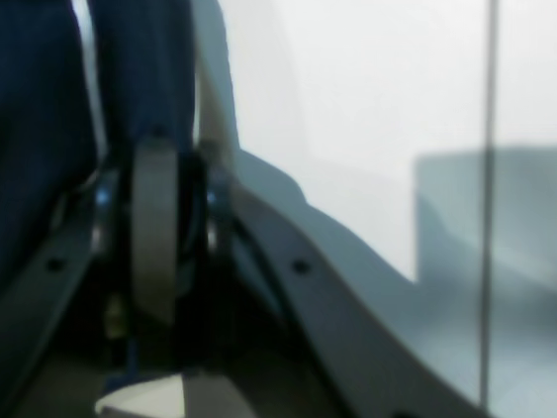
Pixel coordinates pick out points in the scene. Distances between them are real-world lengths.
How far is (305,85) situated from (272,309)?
0.055m

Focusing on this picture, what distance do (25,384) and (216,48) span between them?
3.21 inches

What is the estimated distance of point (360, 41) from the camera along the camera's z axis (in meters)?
0.111

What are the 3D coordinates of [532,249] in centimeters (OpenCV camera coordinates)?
(4.6, 0.8, 11.1)

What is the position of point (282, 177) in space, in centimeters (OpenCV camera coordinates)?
(0.0, -0.7, 12.2)

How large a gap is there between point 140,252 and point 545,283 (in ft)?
0.247

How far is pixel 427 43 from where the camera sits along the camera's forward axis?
10.8cm

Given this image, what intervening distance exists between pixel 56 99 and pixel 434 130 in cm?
7.6

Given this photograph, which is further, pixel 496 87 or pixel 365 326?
pixel 496 87

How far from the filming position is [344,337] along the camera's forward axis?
7.0cm

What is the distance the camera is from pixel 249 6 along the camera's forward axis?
115 millimetres

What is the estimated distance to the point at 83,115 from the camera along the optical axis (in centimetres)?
11.2

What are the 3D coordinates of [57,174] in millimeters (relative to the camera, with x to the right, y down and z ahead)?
(-48, -7, 111)

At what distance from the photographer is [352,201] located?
0.119m

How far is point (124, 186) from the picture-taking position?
9.6 cm

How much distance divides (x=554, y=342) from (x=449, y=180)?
3.6cm

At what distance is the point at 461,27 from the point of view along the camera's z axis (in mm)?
105

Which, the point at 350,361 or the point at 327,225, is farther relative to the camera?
the point at 327,225

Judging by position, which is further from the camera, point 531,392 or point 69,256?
point 531,392

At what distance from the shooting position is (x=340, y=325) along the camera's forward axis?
0.072 metres

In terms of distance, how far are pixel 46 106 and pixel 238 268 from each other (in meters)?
0.057
